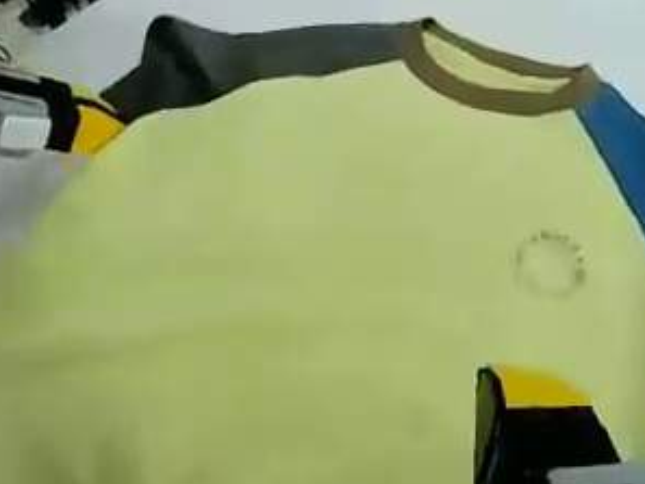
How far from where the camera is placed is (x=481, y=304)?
18.5cm

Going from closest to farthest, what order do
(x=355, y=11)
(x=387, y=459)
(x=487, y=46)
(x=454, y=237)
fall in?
(x=387, y=459)
(x=454, y=237)
(x=487, y=46)
(x=355, y=11)

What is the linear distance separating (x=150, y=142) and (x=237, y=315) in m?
0.136

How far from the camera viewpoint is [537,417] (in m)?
0.082

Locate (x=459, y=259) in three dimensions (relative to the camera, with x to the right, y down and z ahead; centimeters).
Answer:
(6.1, 0.9, 19.9)

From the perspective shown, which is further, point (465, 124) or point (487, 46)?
point (487, 46)

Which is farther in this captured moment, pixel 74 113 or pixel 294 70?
pixel 294 70

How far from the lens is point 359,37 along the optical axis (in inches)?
11.94

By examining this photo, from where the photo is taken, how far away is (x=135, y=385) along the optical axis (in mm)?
182

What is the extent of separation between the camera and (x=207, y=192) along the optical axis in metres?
0.241

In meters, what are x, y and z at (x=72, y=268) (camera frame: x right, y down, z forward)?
(-0.134, 0.018, 0.223)

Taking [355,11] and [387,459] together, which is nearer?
[387,459]

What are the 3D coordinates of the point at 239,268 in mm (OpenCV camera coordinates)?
(-38, 12, 212)

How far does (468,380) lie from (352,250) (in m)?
0.079

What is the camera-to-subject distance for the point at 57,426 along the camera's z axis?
17.2cm

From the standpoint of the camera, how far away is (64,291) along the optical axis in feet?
0.703

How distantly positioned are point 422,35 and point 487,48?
0.047m

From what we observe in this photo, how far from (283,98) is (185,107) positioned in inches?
2.61

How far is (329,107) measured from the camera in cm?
26.7

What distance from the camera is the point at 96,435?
169 millimetres

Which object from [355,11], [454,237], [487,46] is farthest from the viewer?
[355,11]

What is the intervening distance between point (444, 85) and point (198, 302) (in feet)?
0.614

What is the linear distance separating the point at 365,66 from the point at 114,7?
0.343 m
